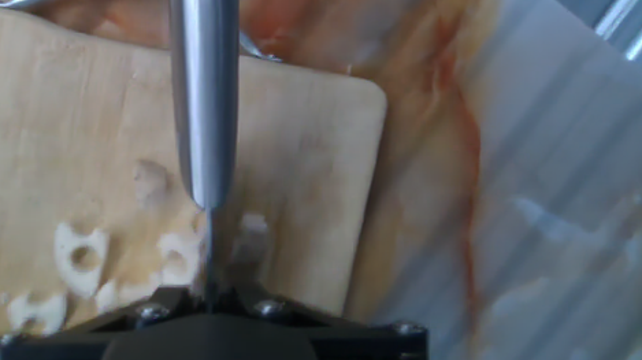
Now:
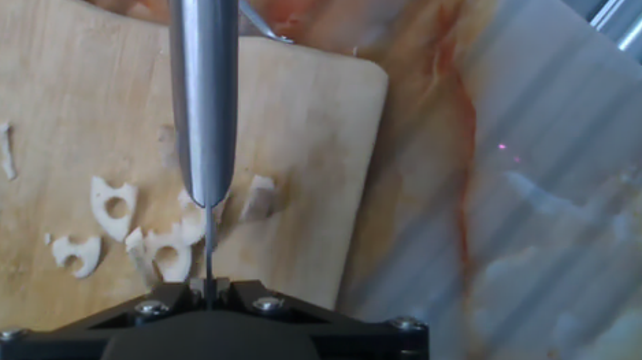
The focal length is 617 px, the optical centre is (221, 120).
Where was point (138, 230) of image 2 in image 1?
[110, 284]
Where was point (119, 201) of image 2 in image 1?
[88, 252]
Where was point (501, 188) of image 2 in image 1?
[509, 214]
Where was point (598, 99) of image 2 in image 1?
[607, 114]
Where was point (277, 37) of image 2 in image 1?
[263, 56]
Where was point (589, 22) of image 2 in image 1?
[594, 31]
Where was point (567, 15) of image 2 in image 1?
[571, 24]
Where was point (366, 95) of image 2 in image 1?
[363, 118]
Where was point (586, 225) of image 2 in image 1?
[598, 250]
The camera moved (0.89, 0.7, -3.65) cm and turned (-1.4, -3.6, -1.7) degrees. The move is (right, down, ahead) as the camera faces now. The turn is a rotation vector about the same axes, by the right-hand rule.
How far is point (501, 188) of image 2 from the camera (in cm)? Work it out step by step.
In image 1: (509, 214)
Lens distortion: small
Without the rotation = (509, 214) rotated by (1.4, 3.6, 1.7) degrees = (554, 211)
Shift in x = 554 - 501 = 53 px
Pixels from centre = 554 - 221 = 333 px
Depth = (focal length * move right - pixels from centre * move ahead) / shift = (617 * 0.89 - 333 * (-3.65)) / 53 = (549.13 - (-1215.45)) / 53 = 1764.58 / 53 = 33.3 cm
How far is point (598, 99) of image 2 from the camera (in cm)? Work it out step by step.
In image 1: (607, 114)
Lens distortion: small
Without the rotation = (607, 114) rotated by (1.4, 3.6, 1.7) degrees = (664, 111)
Shift in x = 664 - 598 = 66 px
Pixels from centre = 664 - 221 = 443 px
Depth = (focal length * move right - pixels from centre * move ahead) / shift = (617 * 0.89 - 443 * (-3.65)) / 66 = (549.13 - (-1616.95)) / 66 = 2166.08 / 66 = 32.8 cm
